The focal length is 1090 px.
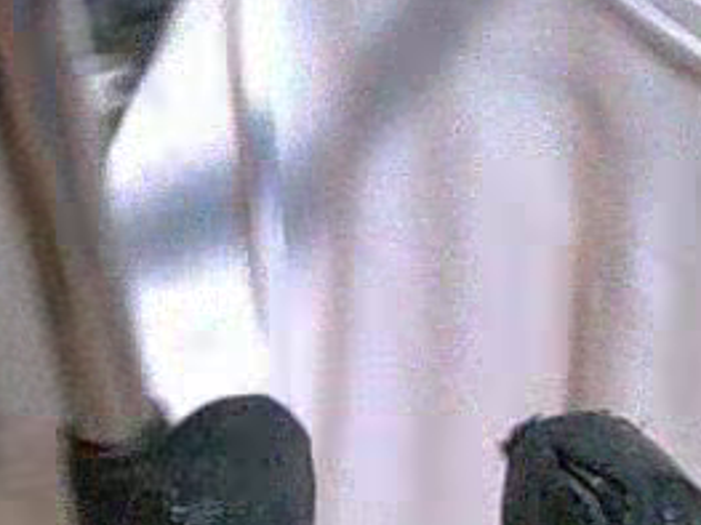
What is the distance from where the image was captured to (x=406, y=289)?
0.323 metres

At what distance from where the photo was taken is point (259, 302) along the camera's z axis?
33.0cm

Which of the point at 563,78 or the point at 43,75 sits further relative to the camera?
the point at 563,78

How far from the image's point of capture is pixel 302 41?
1.096 ft

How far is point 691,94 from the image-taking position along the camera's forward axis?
0.295 m

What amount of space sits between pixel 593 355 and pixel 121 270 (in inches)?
5.61

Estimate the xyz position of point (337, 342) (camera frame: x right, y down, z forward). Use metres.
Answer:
(-0.004, 0.025, 0.326)

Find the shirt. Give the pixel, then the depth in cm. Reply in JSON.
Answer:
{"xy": [577, 267], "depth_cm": 31.2}

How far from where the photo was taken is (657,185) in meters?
0.302

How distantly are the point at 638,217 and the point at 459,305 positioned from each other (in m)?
0.056

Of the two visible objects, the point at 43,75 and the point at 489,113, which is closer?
the point at 43,75

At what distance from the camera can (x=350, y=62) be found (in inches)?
12.92

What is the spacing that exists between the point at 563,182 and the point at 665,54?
0.043m

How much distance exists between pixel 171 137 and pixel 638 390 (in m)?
0.159

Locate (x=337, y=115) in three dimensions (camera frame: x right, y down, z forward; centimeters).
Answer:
(-0.4, -4.3, 32.9)

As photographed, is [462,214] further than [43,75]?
Yes

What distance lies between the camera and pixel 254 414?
0.293 ft

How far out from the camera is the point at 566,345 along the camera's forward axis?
1.029 feet
